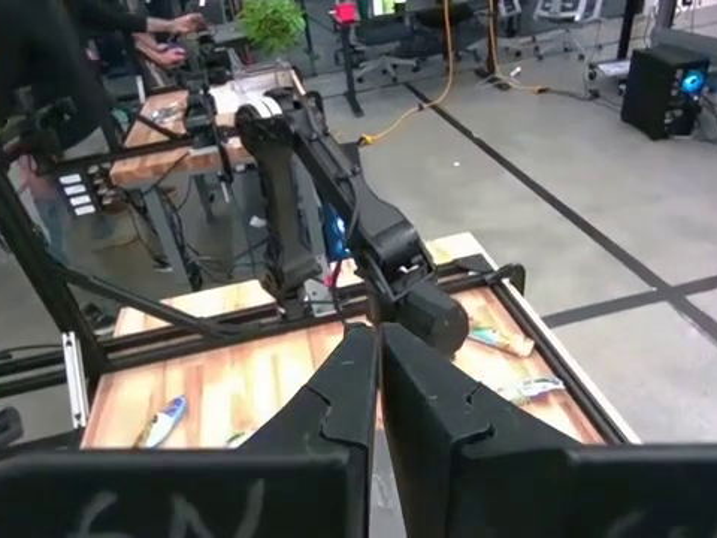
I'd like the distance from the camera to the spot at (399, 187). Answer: About 127.8 in
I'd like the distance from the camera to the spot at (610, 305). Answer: About 82.6 in
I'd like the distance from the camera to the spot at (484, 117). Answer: About 162.6 in
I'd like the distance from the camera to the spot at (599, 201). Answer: About 110.3 in
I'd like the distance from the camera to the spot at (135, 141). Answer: About 75.3 in
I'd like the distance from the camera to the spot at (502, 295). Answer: About 35.1 in
